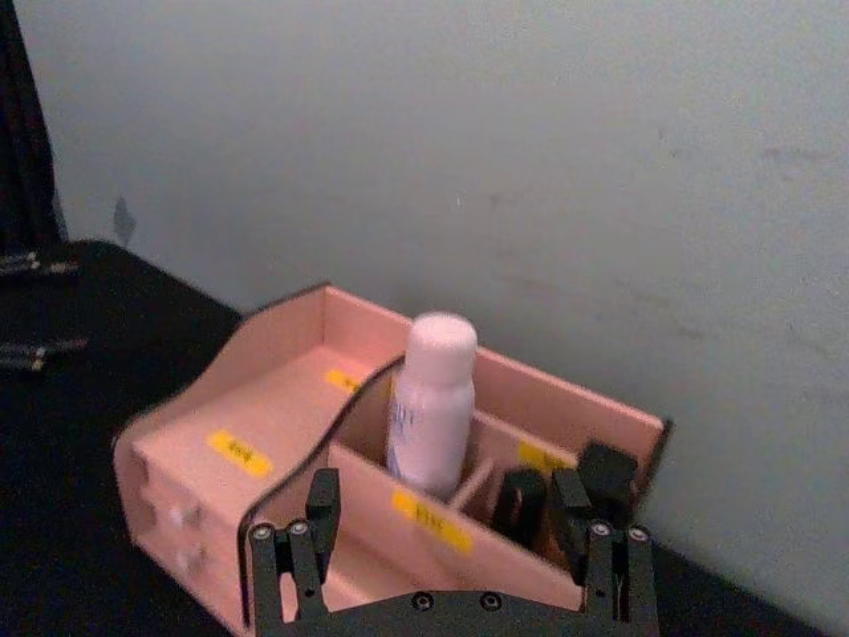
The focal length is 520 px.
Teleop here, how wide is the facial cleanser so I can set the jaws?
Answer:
About 4.3 cm
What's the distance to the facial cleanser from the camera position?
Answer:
About 26.6 cm
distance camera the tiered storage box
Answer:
About 31.8 cm
